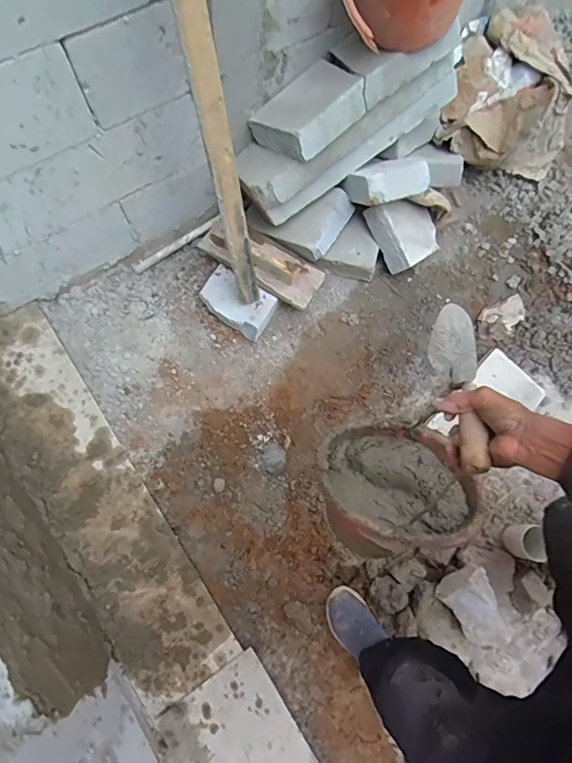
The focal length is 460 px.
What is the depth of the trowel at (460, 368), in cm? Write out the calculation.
Opposite edges: (446, 304), (470, 472)
Real span ≈ 24.1 cm
Span in pixels = √((470 − 446)² + (472 − 304)²) = 170 px
Distance from the camera = focal length × real span ÷ span in pixels = 460 × 24.1 ÷ 170 = 65.2 cm
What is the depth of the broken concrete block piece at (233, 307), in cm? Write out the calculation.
Opposite edges: (206, 282), (268, 323)
Real span ≈ 21.2 cm
Span in pixels = √((268 − 206)² + (323 − 282)²) = 74 px
Distance from the camera = focal length × real span ÷ span in pixels = 460 × 21.2 ÷ 74 = 131.8 cm
